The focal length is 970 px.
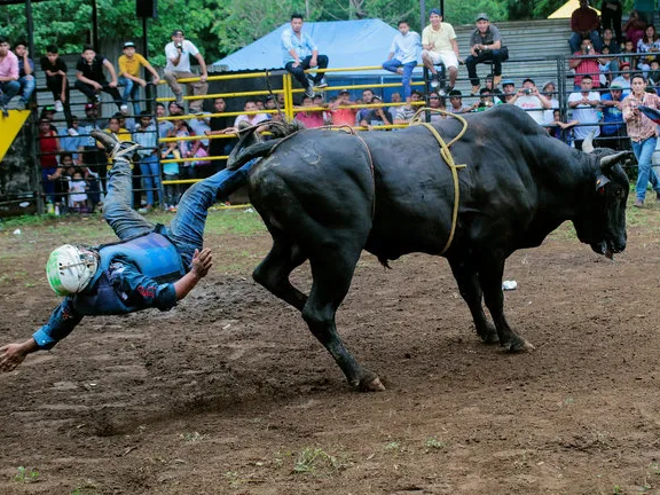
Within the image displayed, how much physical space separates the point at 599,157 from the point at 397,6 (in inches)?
971

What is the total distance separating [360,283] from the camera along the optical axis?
959cm

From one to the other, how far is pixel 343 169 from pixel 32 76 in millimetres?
11984

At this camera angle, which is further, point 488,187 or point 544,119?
point 544,119

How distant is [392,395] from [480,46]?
10927 mm

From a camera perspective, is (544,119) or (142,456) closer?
(142,456)

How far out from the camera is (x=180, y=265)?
6.22 meters

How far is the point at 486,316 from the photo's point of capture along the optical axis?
25.7ft

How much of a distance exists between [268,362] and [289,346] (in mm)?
439

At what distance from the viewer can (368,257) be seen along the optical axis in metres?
11.1

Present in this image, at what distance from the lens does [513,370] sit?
640cm

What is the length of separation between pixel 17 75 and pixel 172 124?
8.73ft

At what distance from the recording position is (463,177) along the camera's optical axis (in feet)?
21.7

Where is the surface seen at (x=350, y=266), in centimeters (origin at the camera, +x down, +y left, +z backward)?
(12, -13, -606)

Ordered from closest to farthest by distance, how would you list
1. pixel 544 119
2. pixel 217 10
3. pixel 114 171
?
pixel 114 171
pixel 544 119
pixel 217 10

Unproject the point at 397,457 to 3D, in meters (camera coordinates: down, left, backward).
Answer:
(1.04, -0.33, -4.78)

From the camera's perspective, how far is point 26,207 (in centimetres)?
1735

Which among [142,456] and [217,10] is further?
[217,10]

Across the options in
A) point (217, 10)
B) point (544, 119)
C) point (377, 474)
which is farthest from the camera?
point (217, 10)

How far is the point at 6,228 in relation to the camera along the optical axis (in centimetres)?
1542

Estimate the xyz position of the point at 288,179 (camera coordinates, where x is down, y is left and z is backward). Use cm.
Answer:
(-42, 26, -597)

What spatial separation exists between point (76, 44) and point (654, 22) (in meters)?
15.7

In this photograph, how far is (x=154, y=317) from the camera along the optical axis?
8579 millimetres
